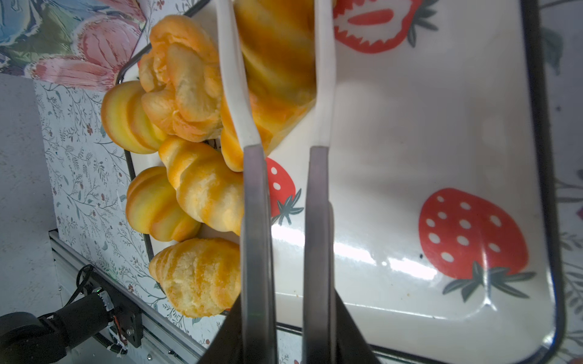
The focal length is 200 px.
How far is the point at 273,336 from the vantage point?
61 millimetres

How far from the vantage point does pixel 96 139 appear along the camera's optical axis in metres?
0.33

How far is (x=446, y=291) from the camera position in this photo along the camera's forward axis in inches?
4.89

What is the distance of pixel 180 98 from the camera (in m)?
0.14

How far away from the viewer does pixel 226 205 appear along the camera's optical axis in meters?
0.16

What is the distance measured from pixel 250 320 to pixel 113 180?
1.209ft

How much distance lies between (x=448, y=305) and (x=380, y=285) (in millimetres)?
39

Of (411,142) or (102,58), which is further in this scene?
(102,58)

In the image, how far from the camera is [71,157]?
383mm

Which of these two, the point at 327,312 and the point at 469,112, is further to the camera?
the point at 469,112

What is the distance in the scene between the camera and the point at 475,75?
0.341 ft

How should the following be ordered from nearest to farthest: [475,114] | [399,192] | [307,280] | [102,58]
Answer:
[307,280] < [475,114] < [399,192] < [102,58]

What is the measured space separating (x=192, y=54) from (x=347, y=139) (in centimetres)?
12.3

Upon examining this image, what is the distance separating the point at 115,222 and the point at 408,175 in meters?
0.42

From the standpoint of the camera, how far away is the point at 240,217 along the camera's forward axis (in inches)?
6.28

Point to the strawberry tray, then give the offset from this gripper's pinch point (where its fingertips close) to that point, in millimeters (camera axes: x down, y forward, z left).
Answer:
(410, 151), offset (-65, 29, -74)

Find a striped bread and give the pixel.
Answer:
(277, 63)

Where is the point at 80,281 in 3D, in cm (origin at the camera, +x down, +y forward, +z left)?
(19.8, 41.3, 42.4)

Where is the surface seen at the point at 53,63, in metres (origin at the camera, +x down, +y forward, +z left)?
(-0.110, 0.211, 0.244)
